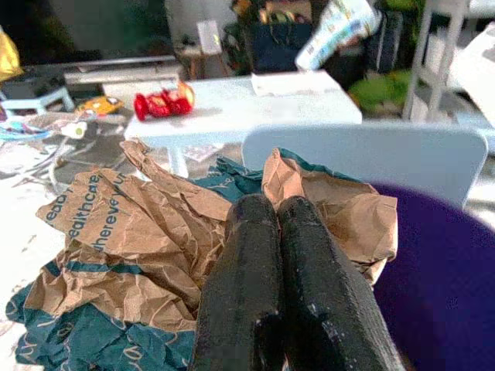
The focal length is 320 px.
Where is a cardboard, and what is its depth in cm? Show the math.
Position in the image: (358, 216)
Opposite edges: (272, 153), (396, 251)
Span in pixels = sqrt((396 - 272)^2 + (251 - 153)^2) = 158 px
True span: about 5.7 cm
Depth = focal length * true span / span in pixels = 320 * 5.7 / 158 = 11.5 cm
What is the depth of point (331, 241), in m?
0.072
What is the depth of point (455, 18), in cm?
127.8
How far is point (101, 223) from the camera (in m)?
0.108
